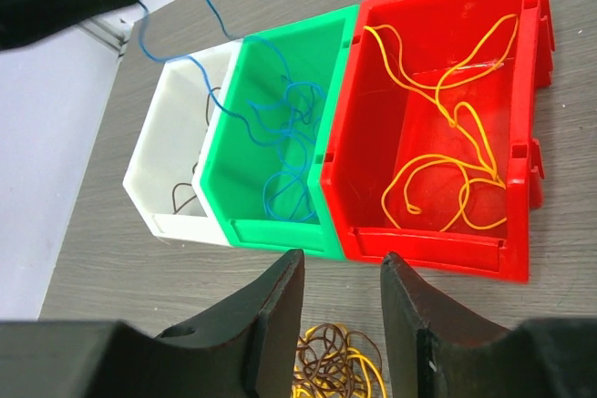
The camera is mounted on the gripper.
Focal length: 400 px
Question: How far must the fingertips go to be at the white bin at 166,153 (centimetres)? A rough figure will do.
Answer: Something like 33 cm.

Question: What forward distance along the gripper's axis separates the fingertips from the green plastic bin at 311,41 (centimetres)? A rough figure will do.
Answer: It's 23 cm.

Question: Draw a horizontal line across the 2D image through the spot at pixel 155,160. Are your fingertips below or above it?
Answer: The fingertips appear below the spot at pixel 155,160 in the 2D image.

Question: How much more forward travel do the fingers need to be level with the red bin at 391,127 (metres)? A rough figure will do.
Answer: Around 0.16 m forward.

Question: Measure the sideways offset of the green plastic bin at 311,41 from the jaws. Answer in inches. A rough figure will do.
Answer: About 1 in to the left.

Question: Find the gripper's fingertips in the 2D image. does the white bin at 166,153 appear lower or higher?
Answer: The white bin at 166,153 is higher in the 2D image.

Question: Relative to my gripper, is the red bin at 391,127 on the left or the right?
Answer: Confirmed: right.

